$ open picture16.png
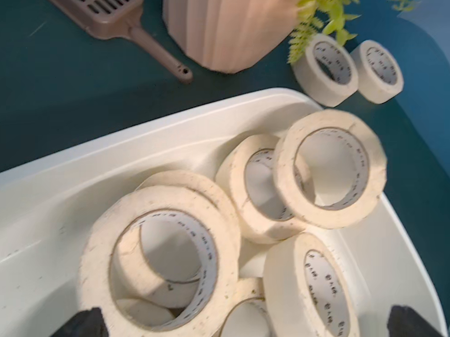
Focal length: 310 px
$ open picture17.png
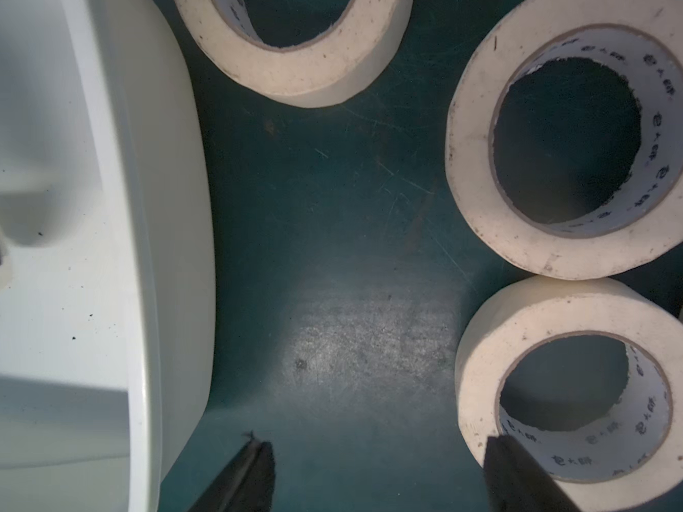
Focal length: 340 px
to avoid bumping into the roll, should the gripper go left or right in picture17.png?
Left.
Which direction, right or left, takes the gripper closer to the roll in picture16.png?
Right.
